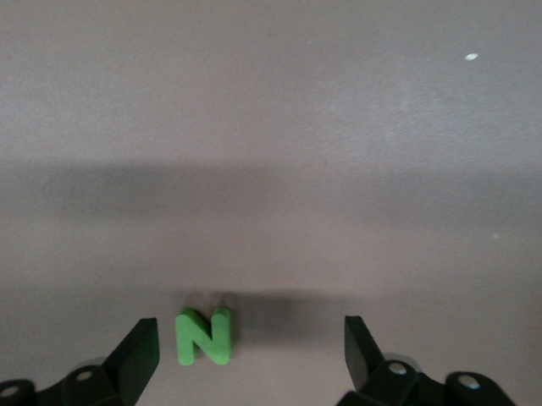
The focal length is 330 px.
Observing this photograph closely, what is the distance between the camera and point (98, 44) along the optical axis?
17.0 centimetres

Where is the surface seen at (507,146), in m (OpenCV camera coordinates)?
(0.128, -0.031, 0.177)

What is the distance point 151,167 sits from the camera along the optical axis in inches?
7.05

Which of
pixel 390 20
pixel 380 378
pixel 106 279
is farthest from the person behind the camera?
pixel 106 279

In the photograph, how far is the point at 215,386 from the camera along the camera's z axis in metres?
0.198

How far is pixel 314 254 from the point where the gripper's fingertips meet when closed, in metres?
0.051

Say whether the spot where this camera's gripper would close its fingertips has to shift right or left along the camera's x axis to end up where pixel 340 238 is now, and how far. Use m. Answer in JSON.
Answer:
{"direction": "right", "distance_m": 0.049}

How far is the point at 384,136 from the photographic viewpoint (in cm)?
17.6

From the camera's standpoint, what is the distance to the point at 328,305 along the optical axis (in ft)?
0.623

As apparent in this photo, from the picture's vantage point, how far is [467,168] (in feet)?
0.585

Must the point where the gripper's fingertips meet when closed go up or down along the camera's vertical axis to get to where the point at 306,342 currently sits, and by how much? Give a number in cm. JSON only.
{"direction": "down", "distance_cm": 2.3}

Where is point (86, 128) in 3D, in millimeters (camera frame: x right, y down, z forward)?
(-101, -41, 176)

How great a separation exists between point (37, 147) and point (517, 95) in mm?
261

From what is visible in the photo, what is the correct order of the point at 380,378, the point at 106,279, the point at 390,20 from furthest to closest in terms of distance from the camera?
1. the point at 106,279
2. the point at 390,20
3. the point at 380,378

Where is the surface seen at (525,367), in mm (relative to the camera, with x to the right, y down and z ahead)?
(151, 98, 195)

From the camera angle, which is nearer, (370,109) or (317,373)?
(370,109)

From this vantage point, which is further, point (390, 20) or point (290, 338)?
point (290, 338)

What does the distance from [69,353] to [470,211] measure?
0.816 feet

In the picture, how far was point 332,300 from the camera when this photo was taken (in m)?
0.190

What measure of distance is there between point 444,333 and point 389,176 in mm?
100

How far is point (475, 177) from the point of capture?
179 mm

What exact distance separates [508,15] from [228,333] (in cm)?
22.6

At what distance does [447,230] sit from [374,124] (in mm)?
73

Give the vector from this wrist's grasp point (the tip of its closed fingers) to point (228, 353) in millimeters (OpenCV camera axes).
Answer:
(-15, 26, 23)

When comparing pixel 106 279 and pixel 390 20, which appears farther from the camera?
pixel 106 279

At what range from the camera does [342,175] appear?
7.05 inches
